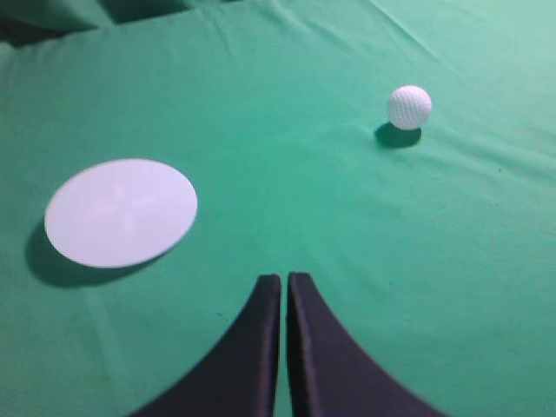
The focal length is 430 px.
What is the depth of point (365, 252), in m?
0.316
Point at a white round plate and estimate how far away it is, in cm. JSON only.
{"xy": [124, 210], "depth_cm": 35.8}
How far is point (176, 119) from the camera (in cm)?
46.2
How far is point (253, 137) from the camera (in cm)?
42.6
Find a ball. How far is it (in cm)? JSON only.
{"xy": [410, 106], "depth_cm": 38.5}
